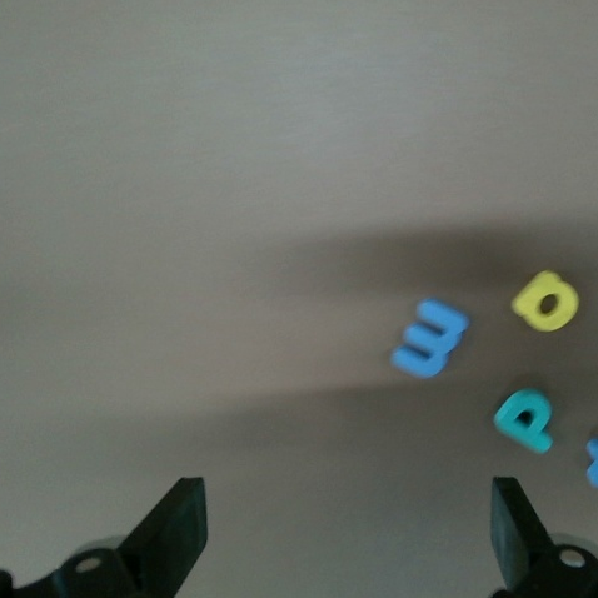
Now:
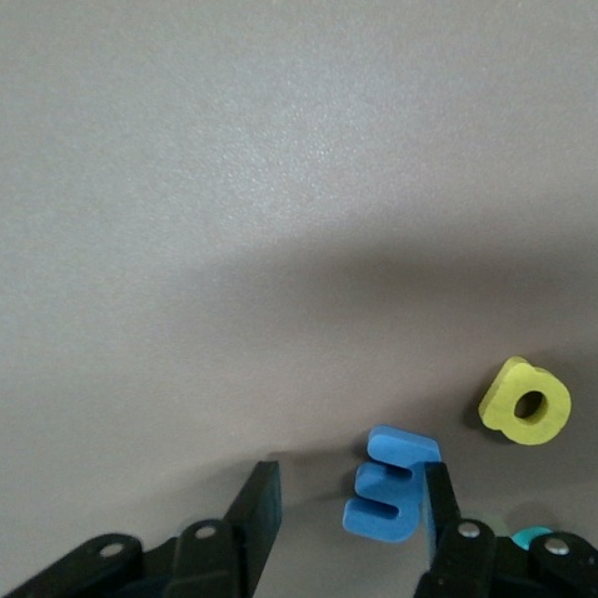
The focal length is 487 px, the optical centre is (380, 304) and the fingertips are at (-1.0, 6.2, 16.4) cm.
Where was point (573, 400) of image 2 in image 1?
[579, 305]
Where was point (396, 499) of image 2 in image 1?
[430, 348]
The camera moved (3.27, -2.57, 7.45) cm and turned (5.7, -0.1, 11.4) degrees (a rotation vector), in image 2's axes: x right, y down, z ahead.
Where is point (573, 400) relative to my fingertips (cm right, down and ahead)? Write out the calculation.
Match in image 1: (579, 305)
Lens distortion: small
Without the rotation = (579, 305) rotated by (-5.7, 0.1, -11.4) degrees = (581, 314)
Disparity in y = 314 - 400 = -86 px
Pixels from centre = 314 - 304 = 10 px
Depth = (focal length * move down - pixels from centre * move ahead) / disparity = (487 * (-2.57) - 10 * 7.45) / (-86) = (-1251.59 - 74.5) / (-86) = -1326.09 / (-86) = 15.4 cm
Right of the camera = (x - centre x) * depth / focal length = (573 - 380) * 15.4 / 487 = 6.1 cm
Down from the camera = (y - centre y) * depth / focal length = (400 - 304) * 15.4 / 487 = 3.0 cm
From the fingertips = (right, down, depth) - fingertips = (6.1, 3.0, 15.4) - (-1.0, 6.2, 16.4) = (7.1, -3.2, -1.0) cm
Between the fingers? no
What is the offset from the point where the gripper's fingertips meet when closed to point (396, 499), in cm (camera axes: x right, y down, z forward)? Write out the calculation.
Match in image 1: (430, 348)
Lens distortion: small
Without the rotation = (430, 348) rotated by (-5.7, 0.1, -11.4) degrees = (444, 386)
Disparity in y = 386 - 499 = -113 px
Pixels from centre = 386 - 304 = 82 px
Depth = (focal length * move down - pixels from centre * move ahead) / disparity = (487 * (-2.57) - 82 * 7.45) / (-113) = (-1251.59 - 610.9) / (-113) = -1862.49 / (-113) = 16.5 cm
Right of the camera = (x - centre x) * depth / focal length = (396 - 380) * 16.5 / 487 = 0.5 cm
Down from the camera = (y - centre y) * depth / focal length = (499 - 304) * 16.5 / 487 = 6.6 cm
From the fingertips = (right, down, depth) - fingertips = (0.5, 6.6, 16.5) - (-1.0, 6.2, 16.4) = (1.5, 0.4, 0.1) cm
Between the fingers? yes
